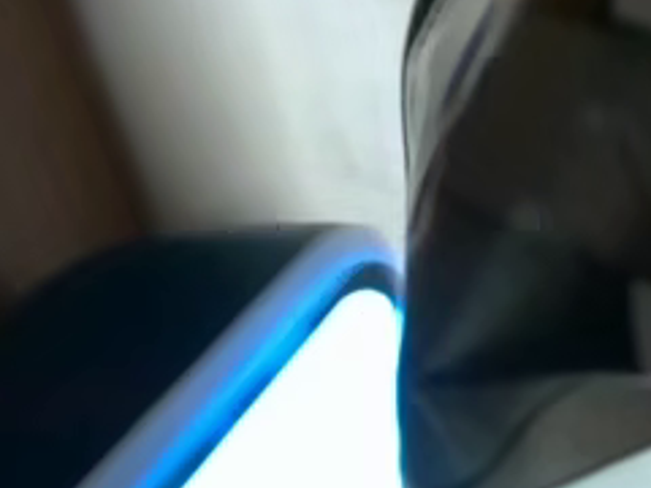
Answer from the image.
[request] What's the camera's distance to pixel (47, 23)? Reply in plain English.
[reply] From the lens, pixel (47, 23) is about 24.5 cm away.
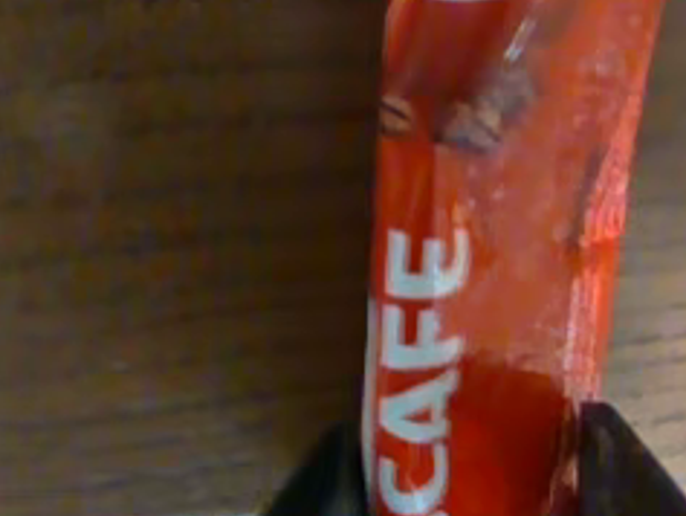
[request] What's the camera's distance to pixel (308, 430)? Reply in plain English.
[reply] From the lens, pixel (308, 430) is about 10.0 cm away.
